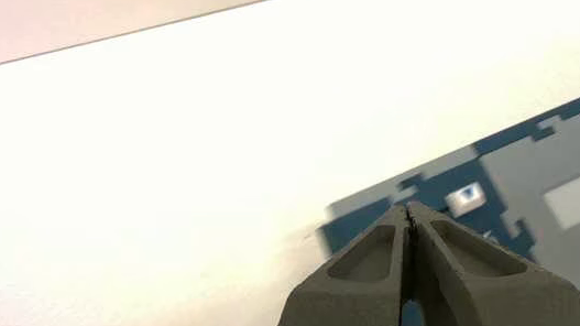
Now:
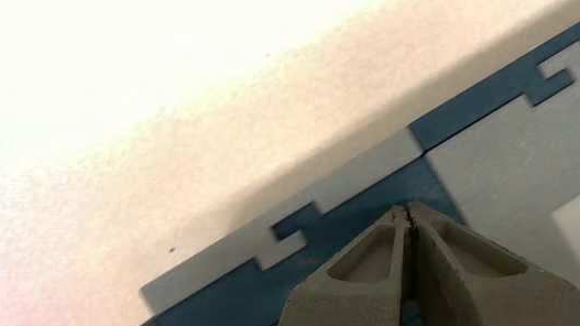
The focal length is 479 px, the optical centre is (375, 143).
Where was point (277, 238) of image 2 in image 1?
[402, 188]
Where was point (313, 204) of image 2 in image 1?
[420, 174]
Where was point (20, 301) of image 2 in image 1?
[206, 256]
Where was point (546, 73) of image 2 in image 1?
[541, 127]
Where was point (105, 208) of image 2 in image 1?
[271, 206]
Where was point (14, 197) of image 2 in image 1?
[218, 192]
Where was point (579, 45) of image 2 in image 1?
[557, 116]
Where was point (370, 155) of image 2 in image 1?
[451, 155]
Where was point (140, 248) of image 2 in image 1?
[288, 232]
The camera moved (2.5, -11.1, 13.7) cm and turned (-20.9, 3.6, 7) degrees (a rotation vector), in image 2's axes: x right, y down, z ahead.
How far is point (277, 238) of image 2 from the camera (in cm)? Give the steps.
Same point in image 1: (402, 188)
Lens distortion: small
With the camera's turn undone = (402, 188) rotated by (20.9, -3.6, -7) degrees = (366, 8)
Shift in y = 8 - 238 = -230 px
Pixels from centre = 8 - 143 = -135 px
Depth = (focal length * move down - pixels from centre * move ahead) / shift = (479 * (-11.1) - (-135) * 13.7) / (-230) = (-5316.9 - (-1849.5)) / (-230) = -3467.4 / (-230) = 15.1 cm
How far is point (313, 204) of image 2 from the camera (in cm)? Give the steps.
Same point in image 1: (420, 174)
Lens distortion: small
With the camera's turn undone = (420, 174) rotated by (20.9, -3.6, -7) degrees = (383, -9)
Shift in y = -9 - 204 = -213 px
Pixels from centre = -9 - 143 = -152 px
Depth = (focal length * move down - pixels from centre * move ahead) / shift = (479 * (-11.1) - (-152) * 13.7) / (-213) = (-5316.9 - (-2082.4)) / (-213) = -3234.5 / (-213) = 15.2 cm
